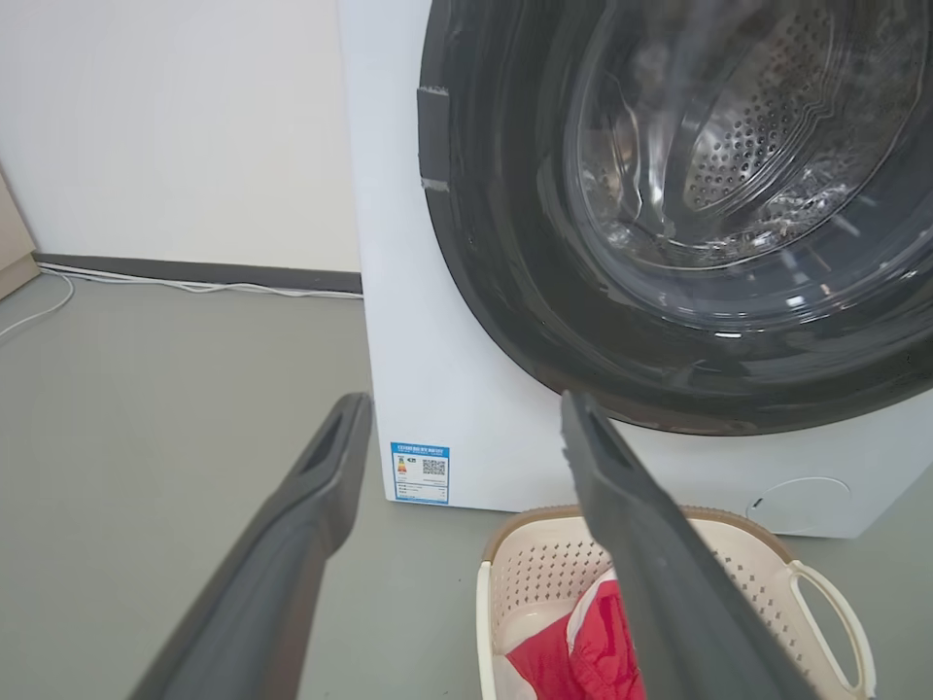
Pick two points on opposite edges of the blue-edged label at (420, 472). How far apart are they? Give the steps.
Physical span ≈ 6.7 cm
Edges: (394, 472), (448, 474)
Span in pixels = sqrt((448 - 394)^2 + (474 - 472)^2) = 54 px
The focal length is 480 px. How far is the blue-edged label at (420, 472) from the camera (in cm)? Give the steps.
Depth = focal length * physical span / span in pixels = 480 * 6.7 / 54 = 59.6 cm
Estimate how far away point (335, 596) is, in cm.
53.8
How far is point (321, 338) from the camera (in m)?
0.920
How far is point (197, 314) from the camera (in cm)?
98.1
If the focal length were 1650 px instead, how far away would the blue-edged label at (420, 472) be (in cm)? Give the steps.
Depth = focal length * physical span / span in pixels = 1650 * 6.7 / 54 = 204.7 cm
